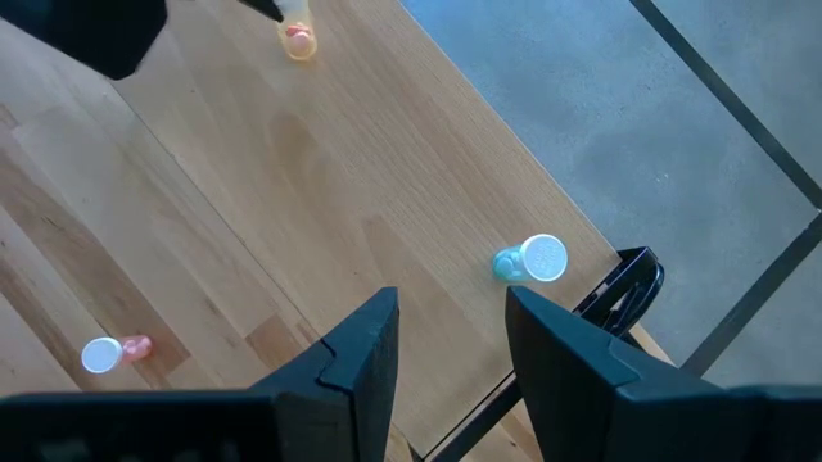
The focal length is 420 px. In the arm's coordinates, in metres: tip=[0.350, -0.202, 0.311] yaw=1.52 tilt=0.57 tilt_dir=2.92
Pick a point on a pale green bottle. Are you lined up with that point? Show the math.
Pale green bottle: at (529, 261)
Where the gripper would land: (408, 311)
Gap right in the image ~ 0.062 m
Gap up in the image ~ 0.027 m
Image right, in the arm's axes = (cos(yaw), sin(yaw)) = (cos(1.52), sin(1.52)) = (0.051, 0.999)
Image up, in the arm's axes = (-sin(yaw), cos(yaw)) = (-0.999, 0.051)
Move = gap right * image right + gap up * image up = 0.062 * (0.051, 0.999) + 0.027 * (-0.999, 0.051) = (-0.024, 0.063) m
Target = tip + move = (0.350, -0.202) + (-0.024, 0.063) = (0.326, -0.139) m
Length of the move = sqrt((-0.024)**2 + 0.063**2) = 0.067 m
Lined up (within 0.02 m)? 0.067 >= 0.02, so no
